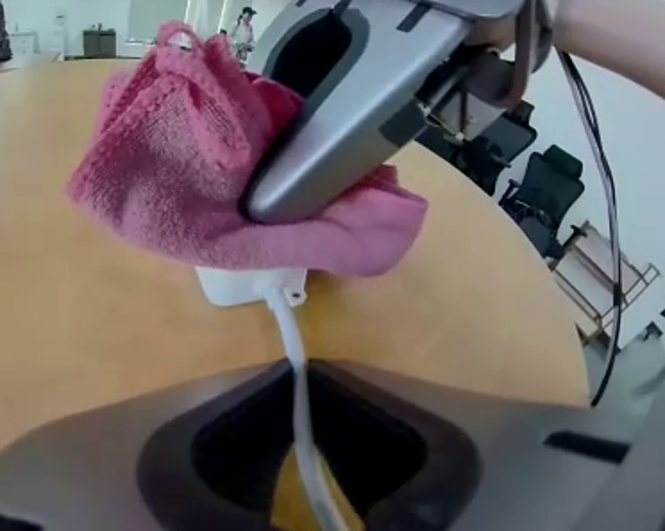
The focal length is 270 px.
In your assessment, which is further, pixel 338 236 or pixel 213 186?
pixel 338 236

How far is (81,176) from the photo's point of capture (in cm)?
6.7

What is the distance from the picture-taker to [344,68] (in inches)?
3.57

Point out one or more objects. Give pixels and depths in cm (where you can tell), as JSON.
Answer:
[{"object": "strip", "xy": [247, 286]}, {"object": "cloth", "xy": [185, 170], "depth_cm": 8.5}]

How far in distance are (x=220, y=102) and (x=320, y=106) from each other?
0.130 feet

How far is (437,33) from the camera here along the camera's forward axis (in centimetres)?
7.5

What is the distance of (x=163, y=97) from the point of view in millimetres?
64

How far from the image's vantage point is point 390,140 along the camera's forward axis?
0.337ft

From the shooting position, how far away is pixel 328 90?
3.66 inches

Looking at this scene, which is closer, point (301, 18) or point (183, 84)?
point (183, 84)

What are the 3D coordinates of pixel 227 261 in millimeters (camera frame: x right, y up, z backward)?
(-45, 1, -111)

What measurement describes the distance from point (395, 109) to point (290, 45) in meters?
0.067

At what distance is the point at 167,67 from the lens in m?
0.057

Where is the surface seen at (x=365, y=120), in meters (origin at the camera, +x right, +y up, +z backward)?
(0.013, 0.053, -0.091)

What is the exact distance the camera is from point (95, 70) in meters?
0.315

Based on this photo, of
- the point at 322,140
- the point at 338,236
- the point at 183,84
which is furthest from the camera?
the point at 338,236

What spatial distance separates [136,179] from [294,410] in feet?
0.313

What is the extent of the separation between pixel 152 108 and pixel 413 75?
0.091 m
